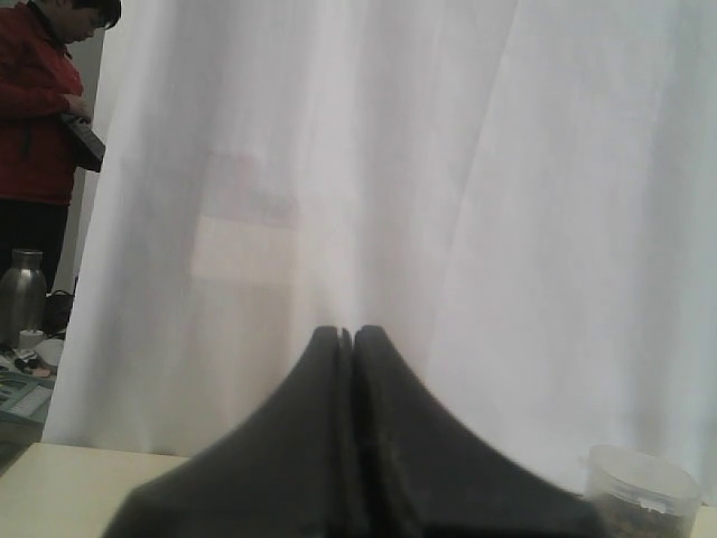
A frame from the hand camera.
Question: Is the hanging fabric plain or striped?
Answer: Plain

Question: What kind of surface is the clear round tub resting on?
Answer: a pale tabletop

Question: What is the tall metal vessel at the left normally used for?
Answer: holding drinks

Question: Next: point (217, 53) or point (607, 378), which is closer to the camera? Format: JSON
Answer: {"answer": "point (217, 53)"}

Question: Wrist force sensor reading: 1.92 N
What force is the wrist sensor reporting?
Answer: The wrist sensor is reporting a force of 1.92 N.

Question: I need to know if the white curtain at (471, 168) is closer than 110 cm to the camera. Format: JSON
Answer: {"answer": true}

